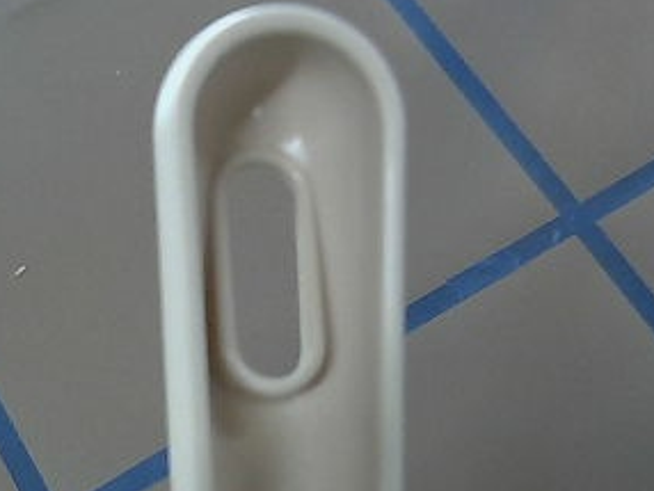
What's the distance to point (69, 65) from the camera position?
Roughly 460 mm.
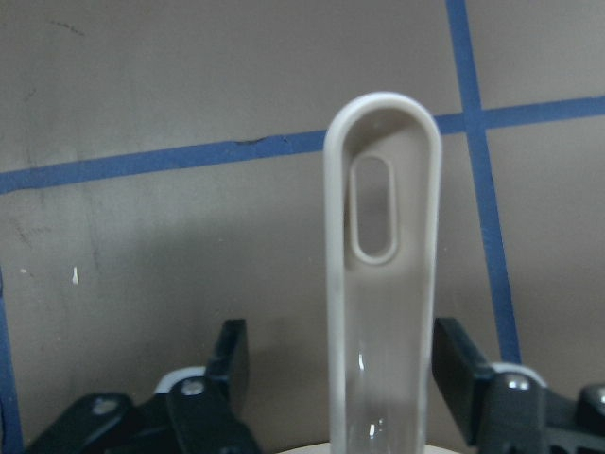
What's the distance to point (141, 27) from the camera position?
Roughly 211 mm.
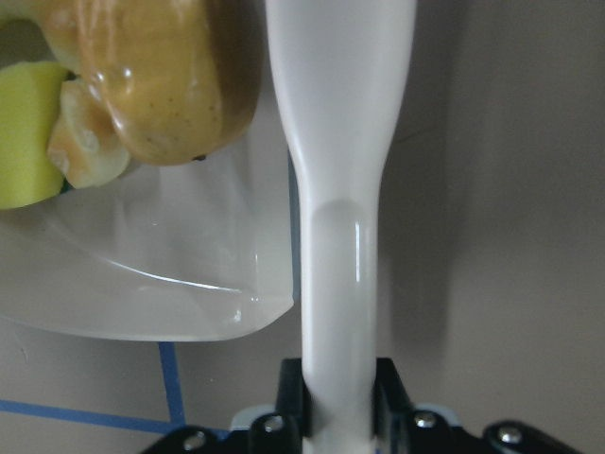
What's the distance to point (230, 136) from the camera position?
Roughly 174 mm.
